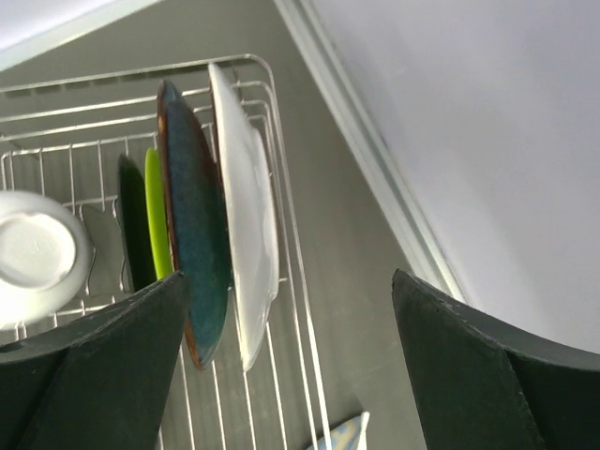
does the gripper's pointing line pass within 10 millimetres of the pale whitish round plate at <245, 169>
Reply YES or NO. Answer: NO.
Which way is the dark teal plate at <194, 202>, left or right of the gripper jaws? Answer: Left.
What is the forward (approach-axis) distance from the jaw tips to the dark teal plate at <194, 202>? No need to be exact. Write numbers in words. Answer: Fifty-two millimetres.
how far ahead of the gripper tips is the pale whitish round plate at <245, 169> along its axis
No need to be exact. Write numbers in words. Answer: Sixty-five millimetres.
